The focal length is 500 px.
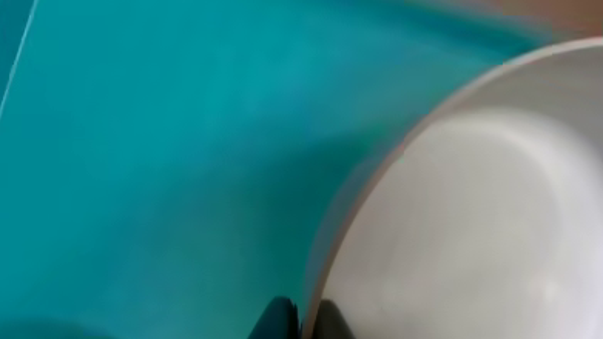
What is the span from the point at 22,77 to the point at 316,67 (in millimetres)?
152

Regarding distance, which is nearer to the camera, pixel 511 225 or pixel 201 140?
pixel 511 225

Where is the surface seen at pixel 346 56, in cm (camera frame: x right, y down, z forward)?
(2.2, -5.7, 24.8)

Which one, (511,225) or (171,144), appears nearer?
(511,225)

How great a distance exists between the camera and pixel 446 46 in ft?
0.81

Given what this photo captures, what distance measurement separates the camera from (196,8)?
25.1cm

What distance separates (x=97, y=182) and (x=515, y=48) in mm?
217

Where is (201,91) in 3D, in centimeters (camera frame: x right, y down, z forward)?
(-5.1, -3.9, 25.1)

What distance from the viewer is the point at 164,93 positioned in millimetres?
252

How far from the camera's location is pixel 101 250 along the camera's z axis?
9.93 inches

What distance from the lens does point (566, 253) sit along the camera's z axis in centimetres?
12.8

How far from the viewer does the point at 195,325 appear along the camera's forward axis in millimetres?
250

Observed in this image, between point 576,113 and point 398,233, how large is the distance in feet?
0.16

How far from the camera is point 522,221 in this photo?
0.12m

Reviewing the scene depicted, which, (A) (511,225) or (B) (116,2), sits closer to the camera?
(A) (511,225)

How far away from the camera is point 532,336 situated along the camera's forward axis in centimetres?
13.0

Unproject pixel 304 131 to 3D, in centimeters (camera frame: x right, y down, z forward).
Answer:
(0.1, -1.9, 24.9)

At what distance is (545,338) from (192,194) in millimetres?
171

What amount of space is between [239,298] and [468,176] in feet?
0.52

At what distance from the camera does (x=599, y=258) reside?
0.423 feet

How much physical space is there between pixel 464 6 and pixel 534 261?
0.523 feet
